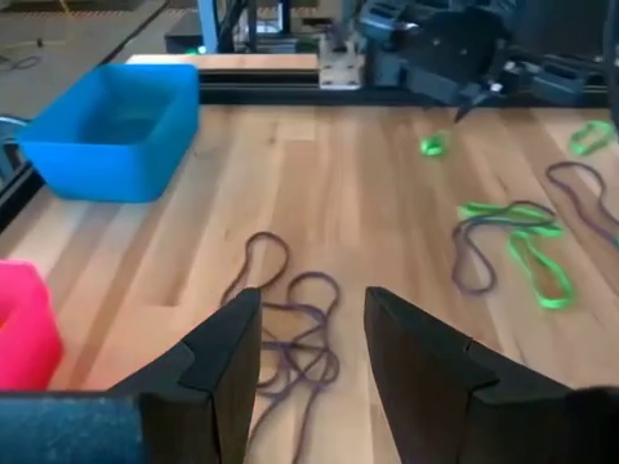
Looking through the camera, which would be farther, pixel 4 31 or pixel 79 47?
pixel 4 31

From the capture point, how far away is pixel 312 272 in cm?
32.7

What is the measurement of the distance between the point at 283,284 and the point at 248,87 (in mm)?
329

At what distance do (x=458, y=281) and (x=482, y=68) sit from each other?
15.2cm

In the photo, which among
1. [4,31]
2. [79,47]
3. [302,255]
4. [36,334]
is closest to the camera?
[36,334]

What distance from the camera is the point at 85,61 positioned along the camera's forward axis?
3021 mm

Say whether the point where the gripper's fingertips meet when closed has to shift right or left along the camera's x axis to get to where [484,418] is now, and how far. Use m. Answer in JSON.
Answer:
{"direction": "right", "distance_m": 0.021}

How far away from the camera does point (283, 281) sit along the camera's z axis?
31.9 centimetres

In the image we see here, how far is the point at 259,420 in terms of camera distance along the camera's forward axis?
238 mm

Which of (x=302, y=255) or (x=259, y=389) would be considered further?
(x=302, y=255)

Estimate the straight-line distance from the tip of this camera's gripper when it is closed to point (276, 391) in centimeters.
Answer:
16.4

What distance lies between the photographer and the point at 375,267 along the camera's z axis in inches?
13.05

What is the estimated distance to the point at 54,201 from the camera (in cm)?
38.8

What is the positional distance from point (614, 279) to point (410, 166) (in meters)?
0.195

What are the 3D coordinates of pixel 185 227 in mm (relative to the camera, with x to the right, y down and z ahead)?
(-111, -4, 364)

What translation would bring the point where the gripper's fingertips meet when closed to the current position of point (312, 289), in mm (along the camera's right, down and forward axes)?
(0, 23, 204)

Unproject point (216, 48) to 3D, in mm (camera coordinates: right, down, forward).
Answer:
(-338, -661, 1482)

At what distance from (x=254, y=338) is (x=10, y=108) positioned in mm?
3105

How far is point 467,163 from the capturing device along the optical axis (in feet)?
1.450

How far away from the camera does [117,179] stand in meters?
0.364

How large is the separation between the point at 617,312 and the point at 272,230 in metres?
0.259

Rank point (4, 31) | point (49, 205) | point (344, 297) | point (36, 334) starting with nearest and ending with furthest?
point (36, 334), point (344, 297), point (49, 205), point (4, 31)

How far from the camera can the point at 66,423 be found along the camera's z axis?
1.32 inches

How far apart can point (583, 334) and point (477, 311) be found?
0.219 ft

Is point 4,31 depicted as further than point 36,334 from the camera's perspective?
Yes

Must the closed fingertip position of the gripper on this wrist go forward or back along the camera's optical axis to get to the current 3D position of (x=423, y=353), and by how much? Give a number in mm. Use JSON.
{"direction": "back", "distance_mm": 36}

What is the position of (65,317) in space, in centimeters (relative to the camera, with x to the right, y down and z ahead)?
(-17.7, 6.2, 28.9)
